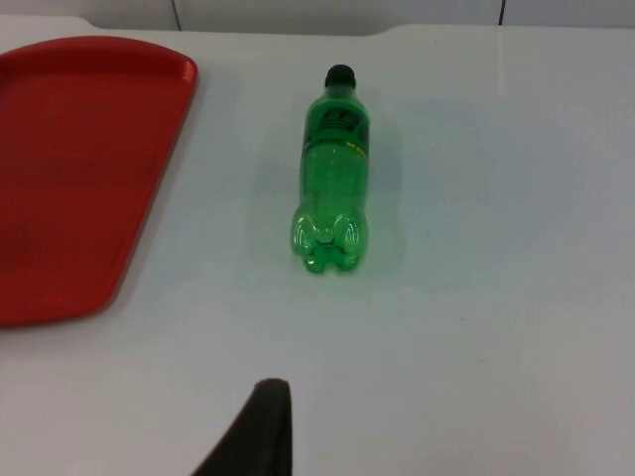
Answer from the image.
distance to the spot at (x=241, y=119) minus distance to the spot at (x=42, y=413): 203 mm
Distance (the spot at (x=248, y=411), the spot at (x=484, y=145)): 523 mm
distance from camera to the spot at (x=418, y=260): 492 mm
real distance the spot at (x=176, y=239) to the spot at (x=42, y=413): 173 mm
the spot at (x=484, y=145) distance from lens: 578 mm
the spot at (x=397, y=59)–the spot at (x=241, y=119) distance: 194 mm
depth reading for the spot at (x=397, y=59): 682 mm
